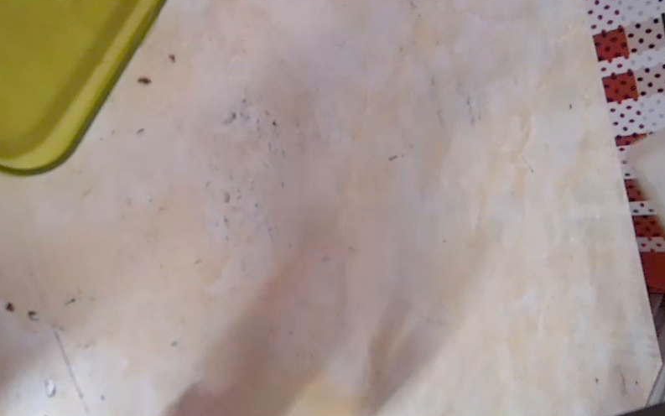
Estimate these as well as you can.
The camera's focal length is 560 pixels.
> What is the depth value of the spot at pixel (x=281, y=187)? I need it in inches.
The spot at pixel (x=281, y=187) sits about 7.1 in away.
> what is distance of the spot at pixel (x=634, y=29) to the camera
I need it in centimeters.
The depth is 44.7 cm.
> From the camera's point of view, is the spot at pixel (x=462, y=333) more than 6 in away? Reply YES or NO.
YES
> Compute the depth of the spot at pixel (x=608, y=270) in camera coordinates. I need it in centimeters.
It's 39.3 cm away.
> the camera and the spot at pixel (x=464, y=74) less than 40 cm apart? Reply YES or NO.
YES
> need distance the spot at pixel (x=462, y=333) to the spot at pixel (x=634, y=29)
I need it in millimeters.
Estimated: 287 mm.
